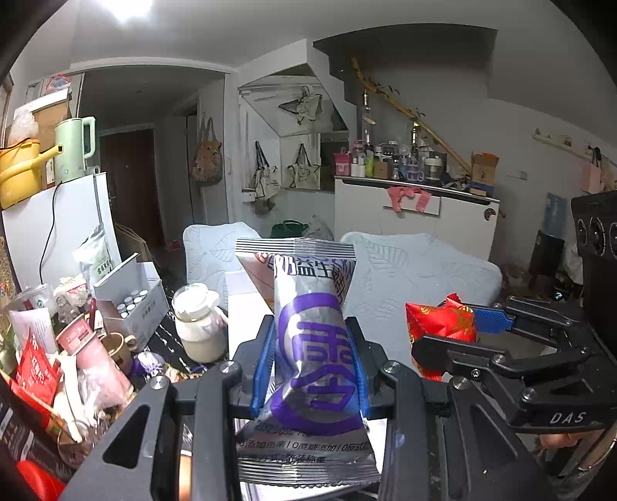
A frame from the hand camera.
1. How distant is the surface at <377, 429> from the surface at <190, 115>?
approx. 3.32 metres
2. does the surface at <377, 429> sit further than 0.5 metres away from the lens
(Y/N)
N
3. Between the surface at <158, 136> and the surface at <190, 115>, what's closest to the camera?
the surface at <190, 115>
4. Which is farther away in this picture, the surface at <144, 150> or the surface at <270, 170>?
the surface at <144, 150>
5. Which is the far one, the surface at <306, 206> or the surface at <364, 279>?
the surface at <306, 206>
